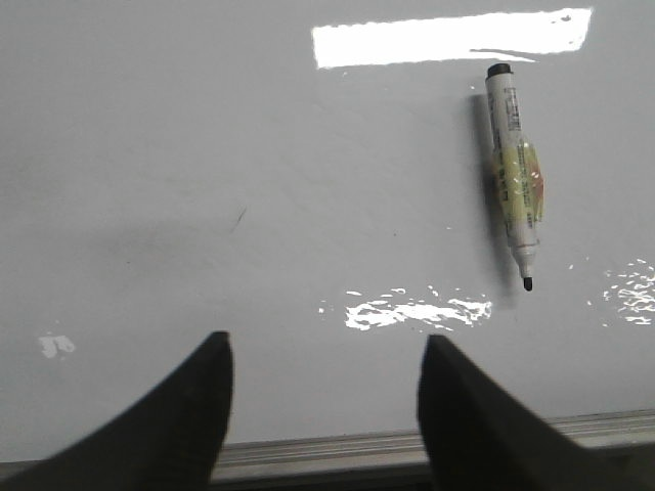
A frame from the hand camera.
Measured in 3D, the distance from the spot at (580, 394) to the spot at (275, 446) is 17.6 cm.
The direct distance between the spot at (85, 40) and the spot at (39, 395) works out to 20.3 cm.
The camera sees the spot at (39, 395) at a depth of 27.7 cm.
The estimated distance from the spot at (472, 87) to the spot at (31, 241) is 27.3 cm.
The spot at (85, 40) is at a depth of 30.1 cm.
